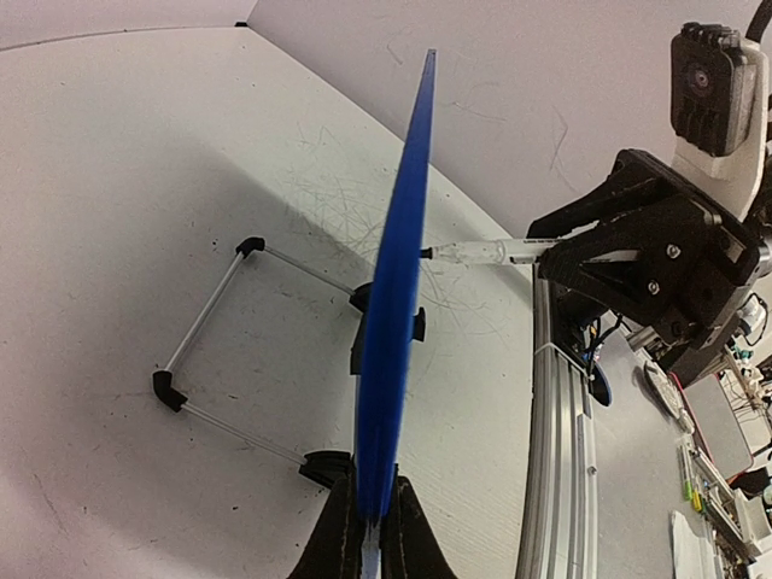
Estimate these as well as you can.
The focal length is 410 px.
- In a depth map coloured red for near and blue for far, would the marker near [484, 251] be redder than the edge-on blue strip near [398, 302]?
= no
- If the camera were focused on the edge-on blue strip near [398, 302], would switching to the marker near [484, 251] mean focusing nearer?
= no
